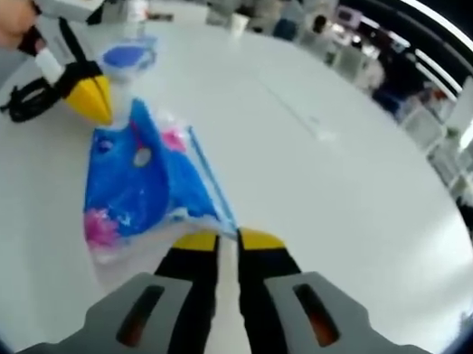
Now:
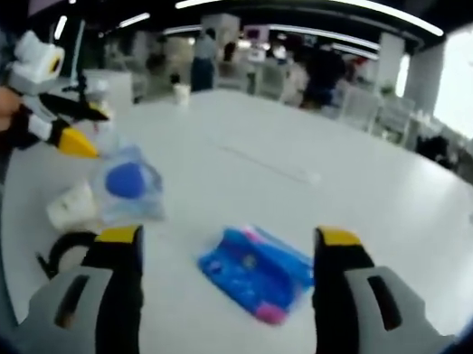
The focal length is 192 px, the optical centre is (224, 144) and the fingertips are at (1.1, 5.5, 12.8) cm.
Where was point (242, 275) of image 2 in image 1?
[121, 168]
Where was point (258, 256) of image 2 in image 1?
[153, 155]
